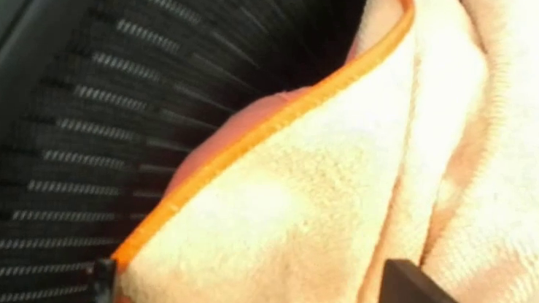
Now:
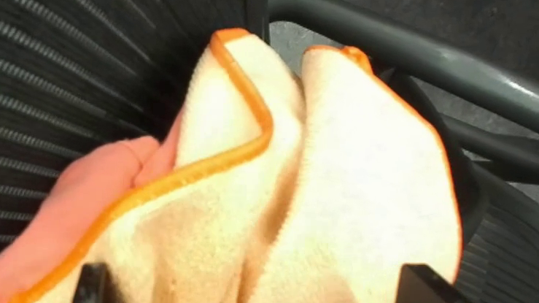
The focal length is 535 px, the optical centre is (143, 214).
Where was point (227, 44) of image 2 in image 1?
out of view
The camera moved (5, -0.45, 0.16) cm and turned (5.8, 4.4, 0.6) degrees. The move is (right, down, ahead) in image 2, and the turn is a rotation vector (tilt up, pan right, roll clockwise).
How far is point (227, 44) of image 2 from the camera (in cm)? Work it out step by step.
In image 1: out of view, so can't triangulate
Depth ≈ 22.9 cm
